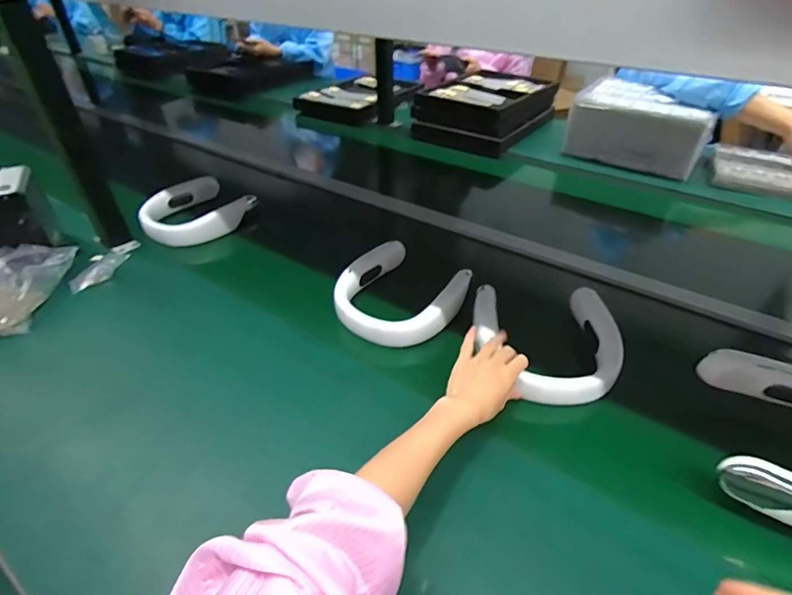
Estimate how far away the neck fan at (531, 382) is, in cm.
61.8
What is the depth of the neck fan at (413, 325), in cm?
69.3
